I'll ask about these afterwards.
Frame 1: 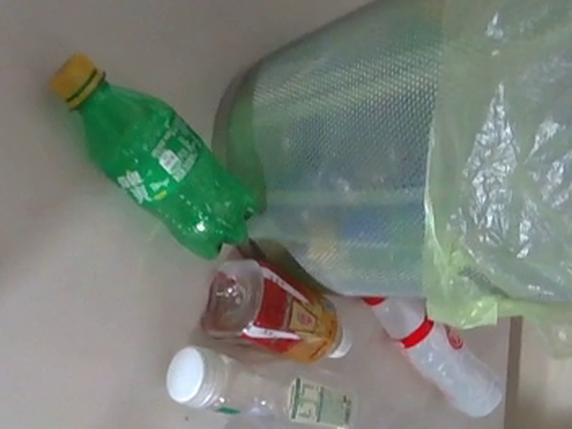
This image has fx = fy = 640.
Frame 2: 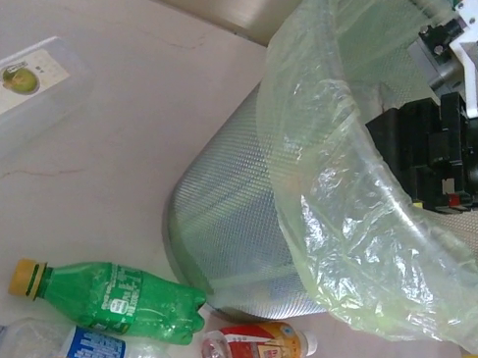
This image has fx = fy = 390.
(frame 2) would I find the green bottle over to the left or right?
Left.
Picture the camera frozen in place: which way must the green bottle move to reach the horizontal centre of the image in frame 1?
Right.
